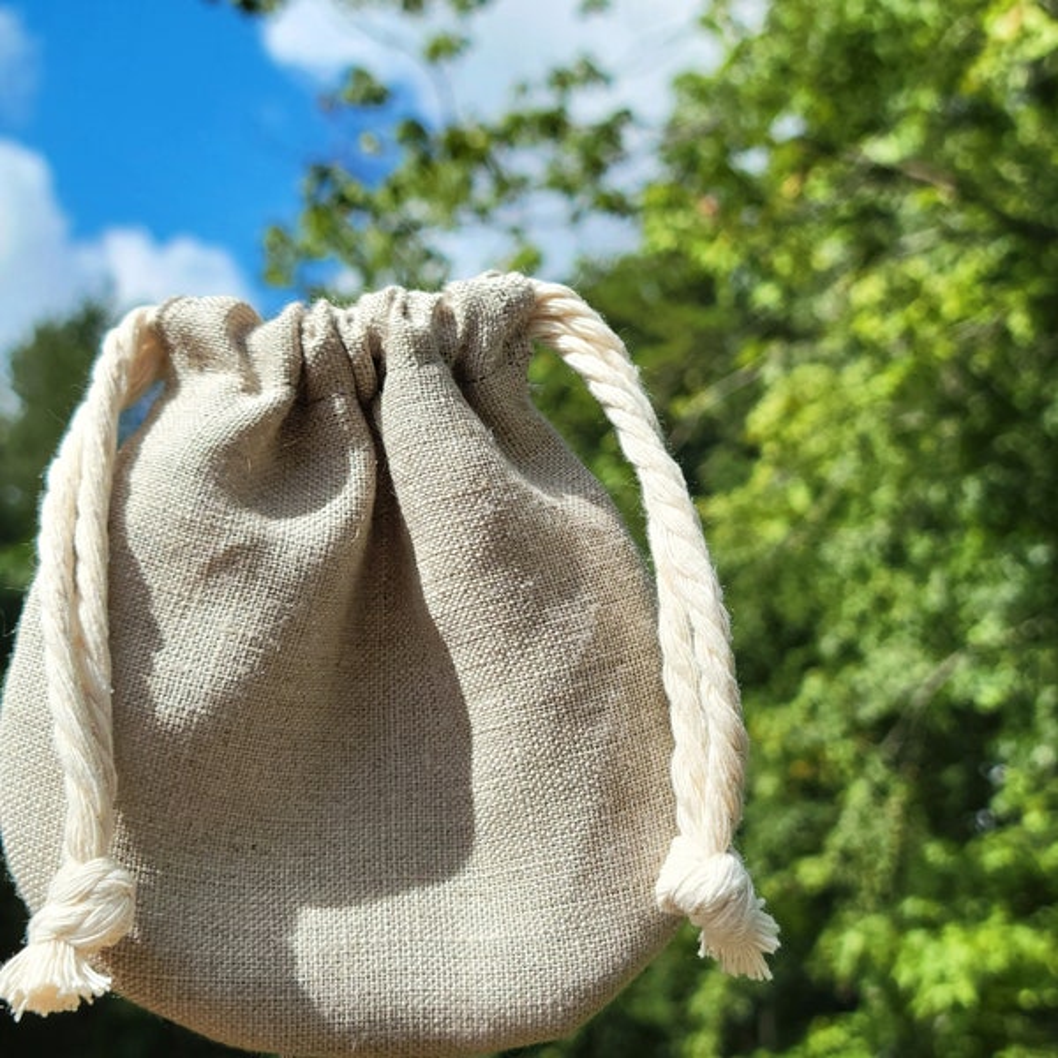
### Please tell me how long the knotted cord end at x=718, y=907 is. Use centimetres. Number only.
2.2

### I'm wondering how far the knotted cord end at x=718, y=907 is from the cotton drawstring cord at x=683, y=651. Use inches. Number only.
1.4

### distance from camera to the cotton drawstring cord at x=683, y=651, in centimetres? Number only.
29.9

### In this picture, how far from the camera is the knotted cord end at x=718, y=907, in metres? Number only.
0.286

